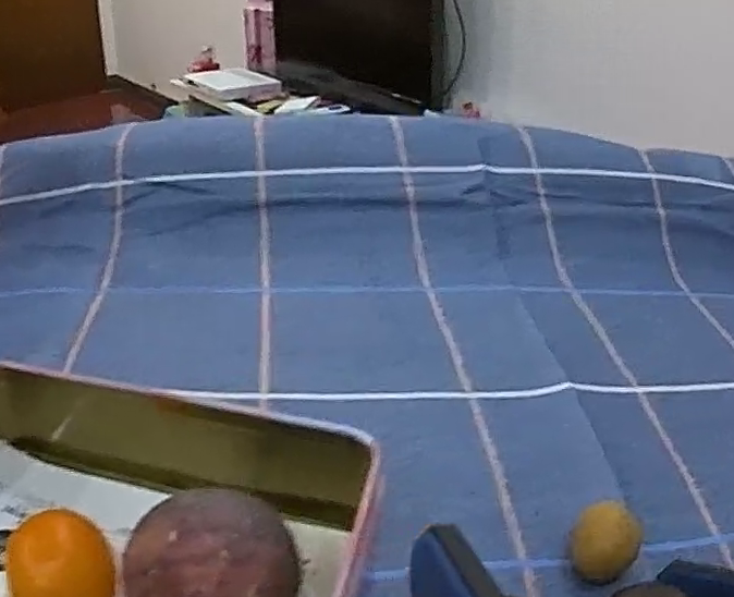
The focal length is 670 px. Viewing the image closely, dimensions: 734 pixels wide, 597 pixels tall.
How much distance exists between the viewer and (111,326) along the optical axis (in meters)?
0.316

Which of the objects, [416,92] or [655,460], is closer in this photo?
[655,460]

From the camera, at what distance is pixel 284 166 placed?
40.6cm

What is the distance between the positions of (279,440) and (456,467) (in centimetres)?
8.1

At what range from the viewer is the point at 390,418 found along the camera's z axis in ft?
0.895

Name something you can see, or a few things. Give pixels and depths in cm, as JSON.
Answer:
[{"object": "large reddish-purple fruit", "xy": [210, 574], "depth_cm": 15.0}]

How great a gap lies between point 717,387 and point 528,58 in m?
1.381

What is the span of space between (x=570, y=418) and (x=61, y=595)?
21.5 cm

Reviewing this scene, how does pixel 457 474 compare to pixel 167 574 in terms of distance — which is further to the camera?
pixel 457 474

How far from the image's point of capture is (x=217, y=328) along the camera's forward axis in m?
0.322

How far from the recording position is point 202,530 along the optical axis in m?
0.157

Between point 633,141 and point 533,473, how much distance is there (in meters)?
1.291

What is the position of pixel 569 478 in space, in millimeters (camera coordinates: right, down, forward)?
(83, 68, 250)

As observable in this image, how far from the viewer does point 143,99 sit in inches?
147.46

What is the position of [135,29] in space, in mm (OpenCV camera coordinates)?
(-1302, -1652, 3613)

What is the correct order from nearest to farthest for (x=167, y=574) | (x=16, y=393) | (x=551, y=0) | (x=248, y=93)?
(x=167, y=574), (x=16, y=393), (x=551, y=0), (x=248, y=93)

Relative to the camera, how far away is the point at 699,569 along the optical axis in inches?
7.36

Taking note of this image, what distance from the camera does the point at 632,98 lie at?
1.322 meters
